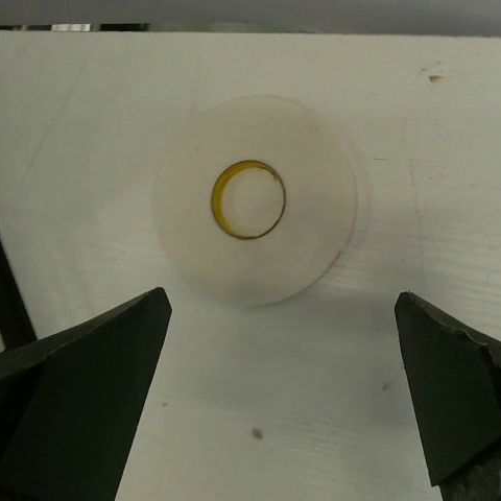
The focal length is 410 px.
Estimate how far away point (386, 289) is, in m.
0.205
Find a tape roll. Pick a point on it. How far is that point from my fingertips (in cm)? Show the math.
Where the fingertips would meet: pixel (281, 302), depth ≈ 14.9 cm
Tape roll: pixel (255, 199), depth ≈ 22.2 cm
Forward = object depth - fingertip depth = 22.2 - 14.9 = 7.3 cm
Right of the fingertips ≈ -1.7 cm
Down from the fingertips ≈ -4.7 cm
Total distance = sqrt(forward^2 + right^2 + down^2) = sqrt(7.3^2 + (-1.7)^2 + (-4.7)^2) = 8.8 cm
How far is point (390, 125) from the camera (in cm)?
20.8
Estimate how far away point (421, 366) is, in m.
0.121
